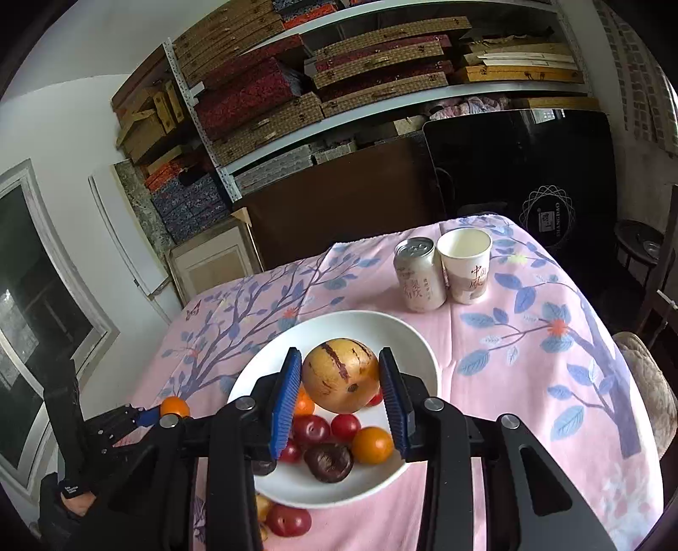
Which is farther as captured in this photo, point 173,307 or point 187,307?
point 173,307

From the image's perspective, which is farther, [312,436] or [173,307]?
[173,307]

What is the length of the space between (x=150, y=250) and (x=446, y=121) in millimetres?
1659

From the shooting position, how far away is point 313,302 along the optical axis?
0.465 meters

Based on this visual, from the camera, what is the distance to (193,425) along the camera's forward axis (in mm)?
66

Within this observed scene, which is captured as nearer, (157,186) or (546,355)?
(546,355)

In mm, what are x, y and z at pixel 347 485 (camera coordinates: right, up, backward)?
(6, -178, -188)

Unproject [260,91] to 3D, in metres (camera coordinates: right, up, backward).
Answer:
(-0.315, 0.772, -0.769)

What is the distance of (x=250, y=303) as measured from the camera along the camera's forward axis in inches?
21.60

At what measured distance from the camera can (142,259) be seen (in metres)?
1.201

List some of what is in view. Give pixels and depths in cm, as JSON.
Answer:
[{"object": "plate", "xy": [407, 335], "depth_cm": 29.3}, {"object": "drink can", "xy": [419, 276], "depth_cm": 31.6}, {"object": "paper cup", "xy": [466, 265], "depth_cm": 28.2}]

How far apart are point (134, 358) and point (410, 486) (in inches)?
58.74

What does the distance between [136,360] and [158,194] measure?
984mm

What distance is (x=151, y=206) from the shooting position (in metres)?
1.266

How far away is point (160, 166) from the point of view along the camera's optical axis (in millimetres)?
1158

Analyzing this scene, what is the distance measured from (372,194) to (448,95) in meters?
0.559

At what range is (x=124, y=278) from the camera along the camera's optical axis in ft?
3.547

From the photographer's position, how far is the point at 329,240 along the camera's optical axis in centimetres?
117.5
